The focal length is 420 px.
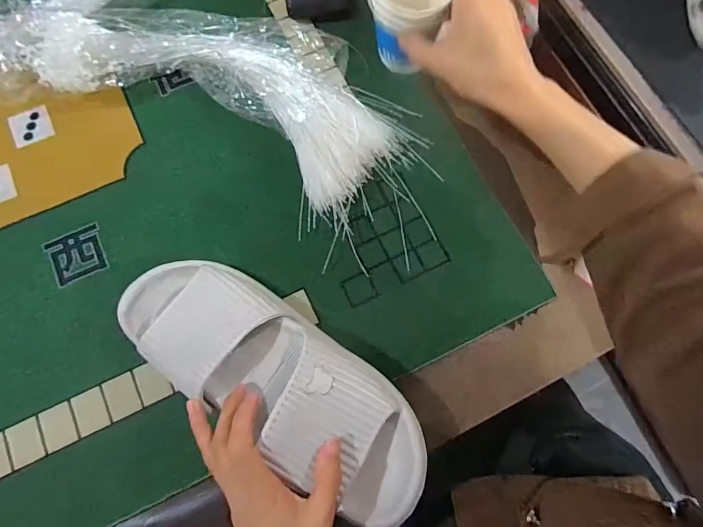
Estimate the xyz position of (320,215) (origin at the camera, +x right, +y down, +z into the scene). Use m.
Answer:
(-0.031, -0.051, 0.448)

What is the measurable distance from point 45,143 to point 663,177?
0.619 metres

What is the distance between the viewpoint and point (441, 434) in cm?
40.3

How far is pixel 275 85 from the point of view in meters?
0.461

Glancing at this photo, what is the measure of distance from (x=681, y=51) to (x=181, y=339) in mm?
536

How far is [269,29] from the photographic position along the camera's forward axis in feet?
1.489

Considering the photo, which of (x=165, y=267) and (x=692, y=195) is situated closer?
(x=692, y=195)

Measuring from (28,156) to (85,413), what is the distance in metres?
0.303

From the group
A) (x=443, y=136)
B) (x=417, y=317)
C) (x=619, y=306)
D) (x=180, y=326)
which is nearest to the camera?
(x=619, y=306)

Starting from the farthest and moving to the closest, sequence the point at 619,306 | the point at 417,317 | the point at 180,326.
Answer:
the point at 417,317 → the point at 180,326 → the point at 619,306

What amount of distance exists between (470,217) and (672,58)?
0.780ft

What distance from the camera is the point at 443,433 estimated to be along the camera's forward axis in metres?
0.403

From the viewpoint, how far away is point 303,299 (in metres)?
0.439

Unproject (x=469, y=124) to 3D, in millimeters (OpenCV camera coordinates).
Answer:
(141, -164, 495)

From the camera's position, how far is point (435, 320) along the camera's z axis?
16.89 inches

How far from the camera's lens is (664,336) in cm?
28.0

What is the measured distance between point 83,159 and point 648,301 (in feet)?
1.987

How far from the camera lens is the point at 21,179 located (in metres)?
0.501

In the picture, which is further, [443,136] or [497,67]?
[443,136]

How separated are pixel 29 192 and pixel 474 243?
1.660 feet

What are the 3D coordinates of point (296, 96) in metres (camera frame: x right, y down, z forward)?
(-0.058, -0.179, 0.459)

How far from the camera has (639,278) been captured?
0.293 meters
